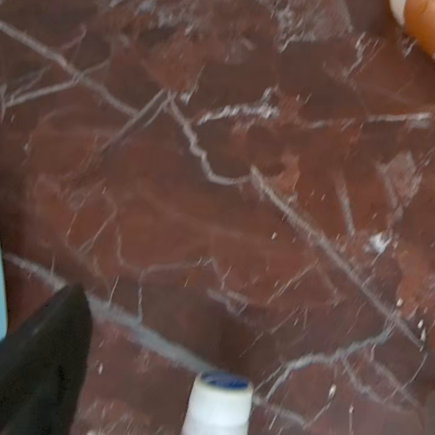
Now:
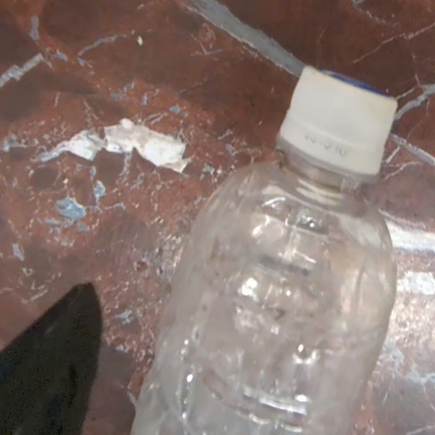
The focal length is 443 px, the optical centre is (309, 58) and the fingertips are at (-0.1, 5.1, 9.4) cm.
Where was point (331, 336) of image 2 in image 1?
out of view
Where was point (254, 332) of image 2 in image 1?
out of view
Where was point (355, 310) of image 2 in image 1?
out of view
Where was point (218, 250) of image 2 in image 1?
out of view
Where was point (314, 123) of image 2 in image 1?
[198, 420]
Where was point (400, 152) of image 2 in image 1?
[277, 418]
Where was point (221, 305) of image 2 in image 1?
out of view
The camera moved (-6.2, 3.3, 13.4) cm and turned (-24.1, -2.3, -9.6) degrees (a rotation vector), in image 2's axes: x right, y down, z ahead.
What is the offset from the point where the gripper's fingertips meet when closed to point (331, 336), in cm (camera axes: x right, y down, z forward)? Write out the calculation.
Match in image 1: out of view, so can't triangulate
Depth ~ 11.1 cm
Right of the camera ~ 0.6 cm
Down from the camera ~ 6.5 cm
From the fingertips = (right, down, depth) - fingertips = (0.6, 6.5, 11.1) - (-0.1, 5.1, 9.4) = (0.7, 1.4, 1.7) cm
Between the fingers? no
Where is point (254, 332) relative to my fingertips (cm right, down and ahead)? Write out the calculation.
Match in image 1: out of view, so can't triangulate
Depth ~ 10.9 cm
Right of the camera ~ -1.4 cm
Down from the camera ~ 6.3 cm
From the fingertips = (right, down, depth) - fingertips = (-1.4, 6.3, 10.9) - (-0.1, 5.1, 9.4) = (-1.3, 1.2, 1.5) cm
Between the fingers? maybe
